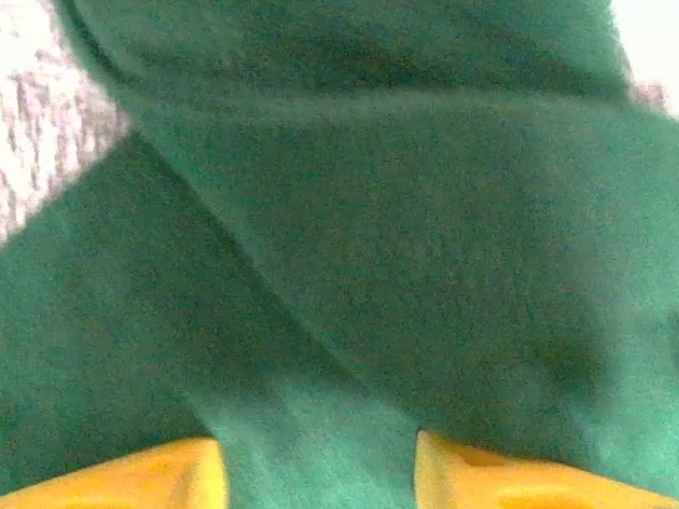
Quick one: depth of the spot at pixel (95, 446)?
8.2 centimeters.

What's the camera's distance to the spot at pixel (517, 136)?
Roughly 7.3 centimeters from the viewpoint.

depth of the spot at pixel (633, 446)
Estimated at 8.4 centimeters.

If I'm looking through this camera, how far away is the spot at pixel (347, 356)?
Maybe 7.9 centimeters.

